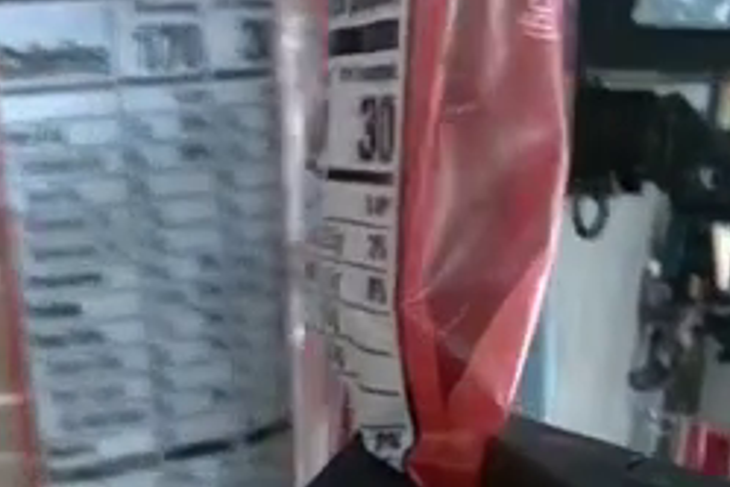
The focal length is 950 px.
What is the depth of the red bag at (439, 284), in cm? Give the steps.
Actual size ≈ 2.2 cm
Edge pixels: (318, 284), (543, 284)
Size in pixels = 543 - 318 = 225 px
Distance from the camera = focal length · actual size / size in pixels = 950 · 2.2 / 225 = 9.3 cm
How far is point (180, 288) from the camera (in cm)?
12.7
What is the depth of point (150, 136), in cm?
12.2
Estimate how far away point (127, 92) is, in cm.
12.0
